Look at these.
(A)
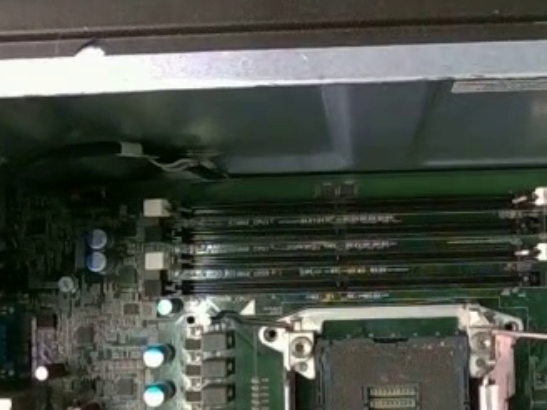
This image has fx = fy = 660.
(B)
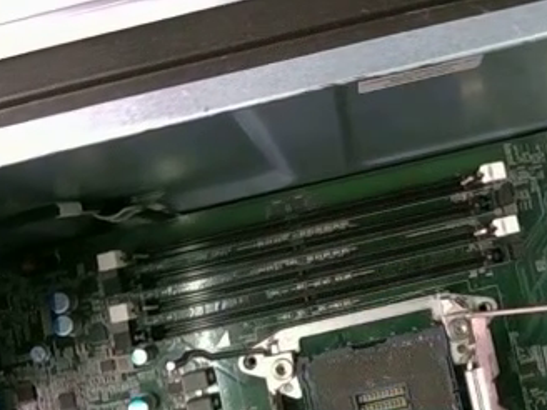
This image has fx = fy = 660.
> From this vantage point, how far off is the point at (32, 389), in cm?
27.1
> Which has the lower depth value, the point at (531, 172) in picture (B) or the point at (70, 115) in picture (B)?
point at (70, 115) in picture (B)
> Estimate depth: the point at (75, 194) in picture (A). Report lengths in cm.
27.9
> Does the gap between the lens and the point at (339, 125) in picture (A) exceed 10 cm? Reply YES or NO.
YES
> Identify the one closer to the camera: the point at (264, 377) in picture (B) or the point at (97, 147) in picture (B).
point at (97, 147) in picture (B)
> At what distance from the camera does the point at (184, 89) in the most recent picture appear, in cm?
11.9
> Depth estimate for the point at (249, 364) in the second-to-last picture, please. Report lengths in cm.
26.0
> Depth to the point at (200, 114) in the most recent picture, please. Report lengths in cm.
11.9
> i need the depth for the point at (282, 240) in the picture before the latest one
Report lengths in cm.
26.3
